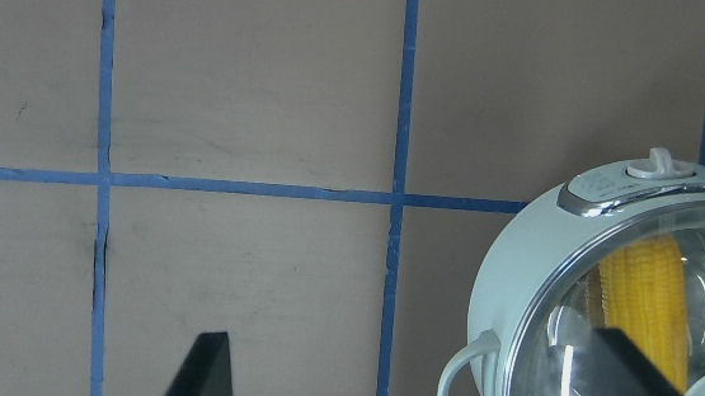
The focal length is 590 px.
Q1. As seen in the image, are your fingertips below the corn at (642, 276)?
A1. Yes.

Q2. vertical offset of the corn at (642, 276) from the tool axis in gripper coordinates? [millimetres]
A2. Go 57 millimetres down.

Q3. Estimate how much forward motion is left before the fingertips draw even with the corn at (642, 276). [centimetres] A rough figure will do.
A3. Close to 21 centimetres.

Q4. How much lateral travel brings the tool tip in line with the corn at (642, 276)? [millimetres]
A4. Estimate: 169 millimetres to the right.

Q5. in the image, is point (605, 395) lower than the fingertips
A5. Yes.

